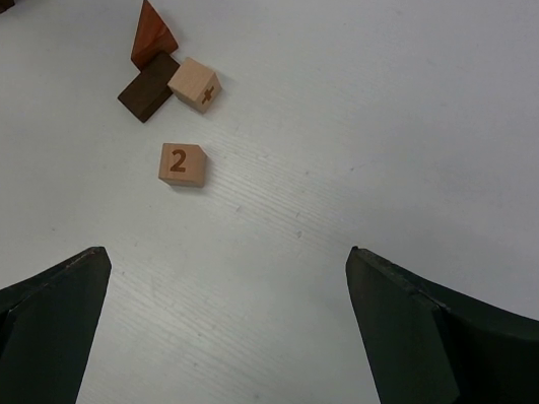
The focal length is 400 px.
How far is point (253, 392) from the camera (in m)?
0.310
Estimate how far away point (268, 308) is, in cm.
31.8
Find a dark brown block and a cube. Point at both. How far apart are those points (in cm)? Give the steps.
Dark brown block: pixel (145, 94), depth ≈ 34.6 cm
Cube: pixel (195, 85), depth ≈ 32.4 cm
Gap in the image plane ≈ 4.5 cm
Depth gap = 34.6 - 32.4 = 2.2 cm
Total distance = √(gap in the image plane² + depth gap²) = √(4.5² + 2.2²) = 5.0 cm
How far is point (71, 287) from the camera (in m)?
0.116
